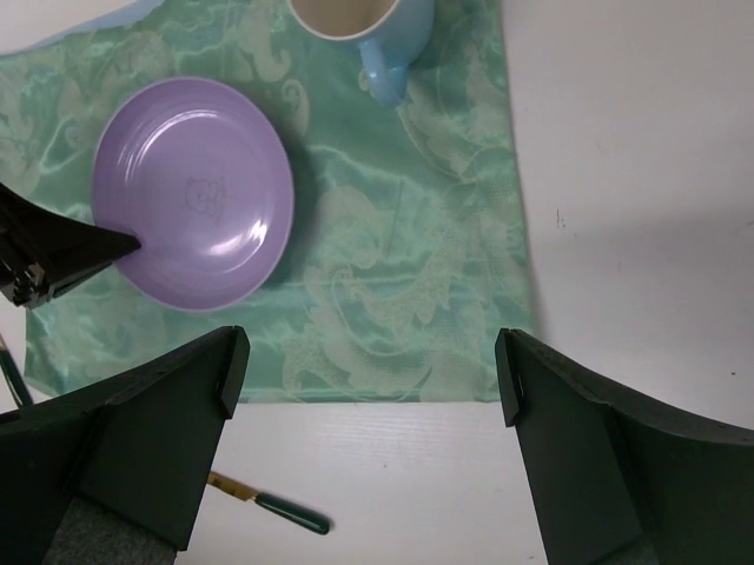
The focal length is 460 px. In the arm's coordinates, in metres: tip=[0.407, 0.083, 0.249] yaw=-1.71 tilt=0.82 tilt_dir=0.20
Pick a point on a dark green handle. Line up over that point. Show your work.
Dark green handle: at (312, 520)
Going straight down, the gripper lands at: (478, 276)
Offset right in the image ≈ -0.152 m
Offset up in the image ≈ -0.242 m
Image right, in the arm's axes = (cos(yaw), sin(yaw)) = (cos(-1.71), sin(-1.71)) = (-0.139, -0.990)
Image up, in the arm's axes = (-sin(yaw), cos(yaw)) = (0.990, -0.139)
Move = offset right · image right + offset up · image up = -0.152 · (-0.139, -0.990) + (-0.242) · (0.990, -0.139) = (-0.218, 0.184) m
Target = tip + move = (0.407, 0.083) + (-0.218, 0.184) = (0.189, 0.267) m
Length of the move = √((-0.218)² + 0.184²) = 0.285 m
Lined up already (within 0.02 m)? 0.285 ≥ 0.02, so no
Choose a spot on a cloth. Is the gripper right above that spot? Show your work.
Cloth: at (394, 288)
Going straight down, the gripper lands at: (478, 276)
Offset right in the image ≈ -0.069 m
Offset up in the image ≈ -0.013 m
Image right, in the arm's axes = (cos(yaw), sin(yaw)) = (cos(-1.71), sin(-1.71)) = (-0.139, -0.990)
Image up, in the arm's axes = (-sin(yaw), cos(yaw)) = (0.990, -0.139)
Move = offset right · image right + offset up · image up = -0.069 · (-0.139, -0.990) + (-0.013) · (0.990, -0.139) = (-0.003, 0.070) m
Target = tip + move = (0.407, 0.083) + (-0.003, 0.070) = (0.404, 0.153) m
Length of the move = √((-0.003)² + 0.070²) = 0.070 m
Lined up (within 0.02 m)? 0.070 ≥ 0.02, so no
